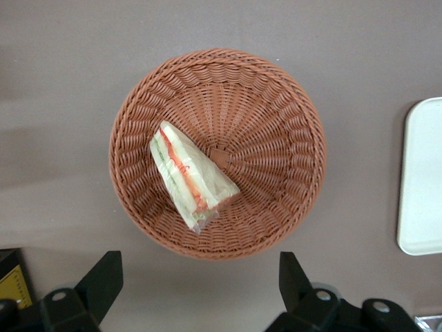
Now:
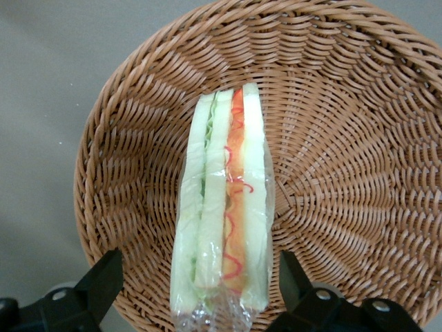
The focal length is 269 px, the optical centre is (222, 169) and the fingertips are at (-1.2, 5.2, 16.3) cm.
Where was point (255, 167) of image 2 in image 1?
[185, 157]
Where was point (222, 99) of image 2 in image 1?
[157, 137]
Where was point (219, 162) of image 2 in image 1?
[172, 166]
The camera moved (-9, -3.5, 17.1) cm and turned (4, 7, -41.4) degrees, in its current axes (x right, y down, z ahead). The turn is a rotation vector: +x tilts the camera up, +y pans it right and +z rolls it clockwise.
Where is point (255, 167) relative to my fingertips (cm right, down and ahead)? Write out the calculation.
In image 1: (185, 157)
Lens distortion: small
Without the rotation = (185, 157) rotated by (-4, -7, 41.4) degrees = (165, 141)
Disparity in x = 165 - 255 = -90 px
Pixels from centre = 165 - 222 = -57 px
Depth = (focal length * move right - pixels from centre * move ahead) / disparity = (269 * (-9) - (-57) * 17.1) / (-90) = (-2421 - (-974.7)) / (-90) = -1446.3 / (-90) = 16.1 cm
Right of the camera = (x - centre x) * depth / focal length = (255 - 222) * 16.1 / 269 = 2.0 cm
Down from the camera = (y - centre y) * depth / focal length = (167 - 169) * 16.1 / 269 = -0.1 cm
Offset = (right, down, depth) - fingertips = (2.0, -0.1, 16.1) - (-1.2, 5.2, 16.3) = (3.2, -5.3, -0.2) cm
Between the fingers? no
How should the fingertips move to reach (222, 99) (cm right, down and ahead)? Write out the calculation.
In image 1: (157, 137)
Lens distortion: small
Without the rotation = (157, 137) rotated by (-4, -7, 41.4) degrees = (157, 107)
Disparity in x = 157 - 222 = -65 px
Pixels from centre = 157 - 222 = -65 px
Depth = (focal length * move right - pixels from centre * move ahead) / disparity = (269 * (-9) - (-65) * 17.1) / (-65) = (-2421 - (-1111.5)) / (-65) = -1309.5 / (-65) = 20.1 cm
Right of the camera = (x - centre x) * depth / focal length = (222 - 222) * 20.1 / 269 = 0.0 cm
Down from the camera = (y - centre y) * depth / focal length = (99 - 169) * 20.1 / 269 = -5.2 cm
Offset = (right, down, depth) - fingertips = (0.0, -5.2, 20.1) - (-1.2, 5.2, 16.3) = (1.2, -10.4, 3.8) cm
Between the fingers? no
